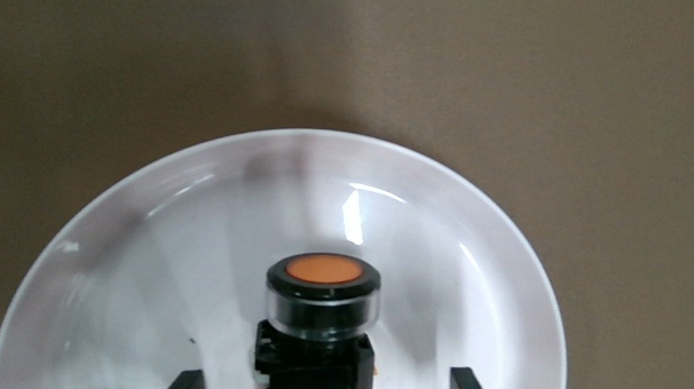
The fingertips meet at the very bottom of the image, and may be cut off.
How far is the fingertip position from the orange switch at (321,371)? Approximately 38 millimeters.
